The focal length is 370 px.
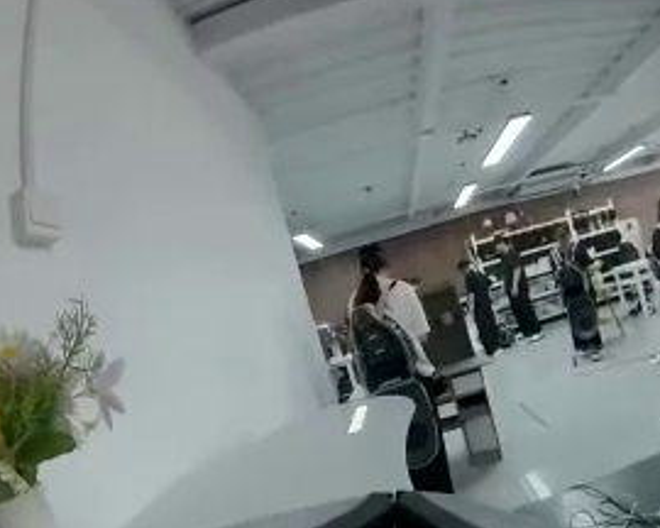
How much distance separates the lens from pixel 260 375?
4.951 ft

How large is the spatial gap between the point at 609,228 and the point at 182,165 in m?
4.832

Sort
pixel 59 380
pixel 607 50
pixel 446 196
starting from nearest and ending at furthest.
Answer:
pixel 59 380 → pixel 607 50 → pixel 446 196

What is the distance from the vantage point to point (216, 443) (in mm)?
1022

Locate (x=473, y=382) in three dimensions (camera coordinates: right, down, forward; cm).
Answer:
(100.8, 84.5, 240.1)

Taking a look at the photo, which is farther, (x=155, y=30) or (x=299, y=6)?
(x=299, y=6)

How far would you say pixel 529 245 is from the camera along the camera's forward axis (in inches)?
170.28

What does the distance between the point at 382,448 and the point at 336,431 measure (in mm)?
240

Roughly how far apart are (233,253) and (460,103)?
2.834 meters

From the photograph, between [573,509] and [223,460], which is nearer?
[223,460]

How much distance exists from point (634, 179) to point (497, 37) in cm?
320.8

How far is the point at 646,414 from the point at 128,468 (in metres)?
3.089

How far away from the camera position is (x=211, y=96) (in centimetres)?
192.4

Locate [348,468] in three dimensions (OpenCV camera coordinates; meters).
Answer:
(0.025, 0.388, 0.639)

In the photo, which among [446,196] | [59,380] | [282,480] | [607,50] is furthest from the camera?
[446,196]

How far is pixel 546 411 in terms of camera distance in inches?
104.95

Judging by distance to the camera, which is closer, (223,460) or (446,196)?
(223,460)

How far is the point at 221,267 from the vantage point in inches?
58.67

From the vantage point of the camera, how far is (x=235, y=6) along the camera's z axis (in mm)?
1765

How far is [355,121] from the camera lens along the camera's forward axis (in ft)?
11.028

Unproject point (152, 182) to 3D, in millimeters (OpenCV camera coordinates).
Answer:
(-566, -265, 1160)

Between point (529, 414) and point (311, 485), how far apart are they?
2932mm

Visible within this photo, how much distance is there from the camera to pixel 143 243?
3.342ft
